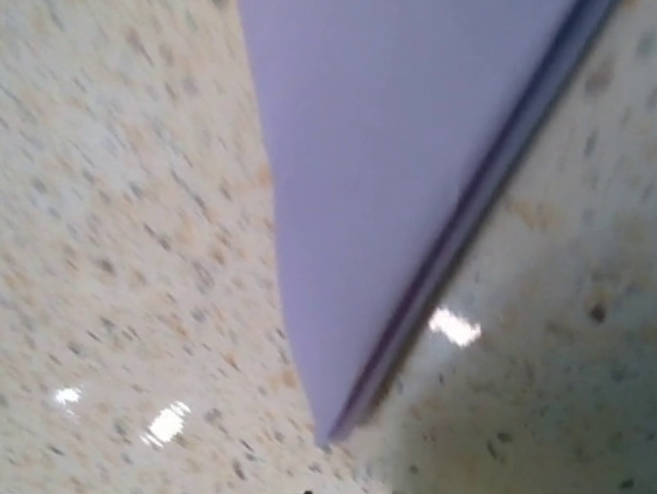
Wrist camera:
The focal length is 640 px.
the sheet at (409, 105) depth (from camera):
90 mm
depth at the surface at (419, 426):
97 mm
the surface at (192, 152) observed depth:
117 mm
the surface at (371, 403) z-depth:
102 mm
